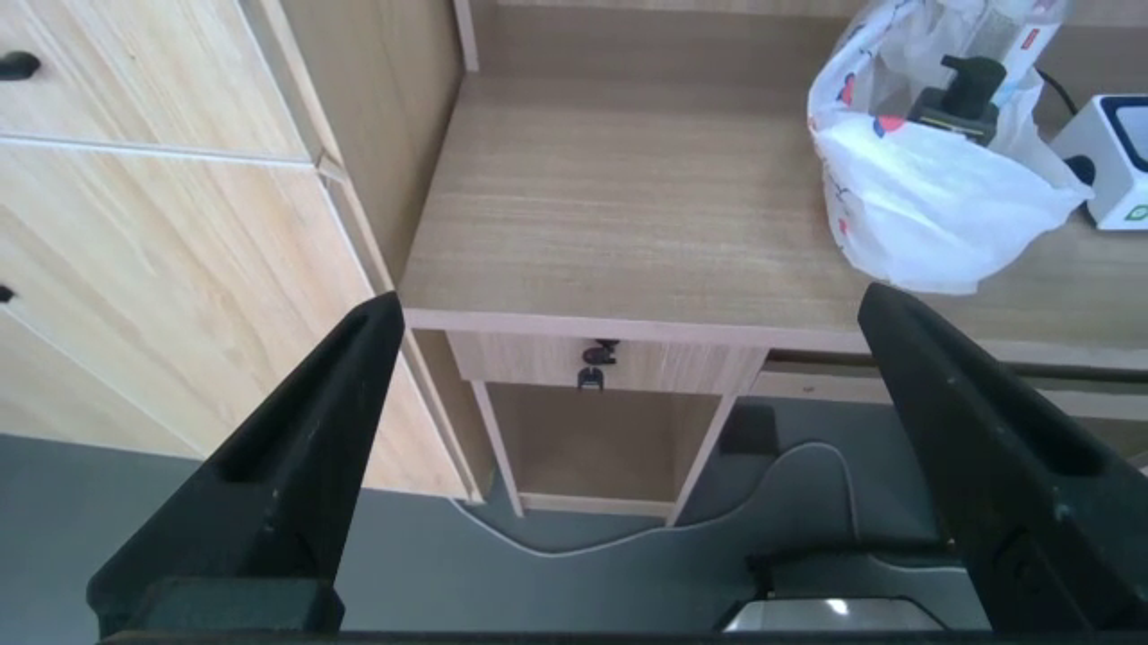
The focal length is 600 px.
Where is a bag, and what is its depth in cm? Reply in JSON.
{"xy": [942, 203], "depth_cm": 43.4}
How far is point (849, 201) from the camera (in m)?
0.465
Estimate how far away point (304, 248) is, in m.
0.502
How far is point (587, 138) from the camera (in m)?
0.599
